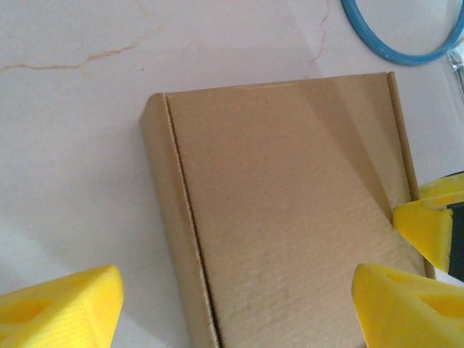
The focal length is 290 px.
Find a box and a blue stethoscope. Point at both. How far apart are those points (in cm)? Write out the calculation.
Box: at (280, 177), depth ≈ 14.1 cm
Blue stethoscope: at (400, 58), depth ≈ 25.5 cm
Offset across the image ≈ 16.6 cm
Depth offset = 25.5 - 14.1 = 11.4 cm
Straight-line distance = √(offset across the image² + depth offset²) = √(16.6² + 11.4²) = 20.1 cm
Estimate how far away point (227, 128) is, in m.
0.131
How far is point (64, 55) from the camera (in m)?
0.146
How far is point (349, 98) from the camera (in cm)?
16.2
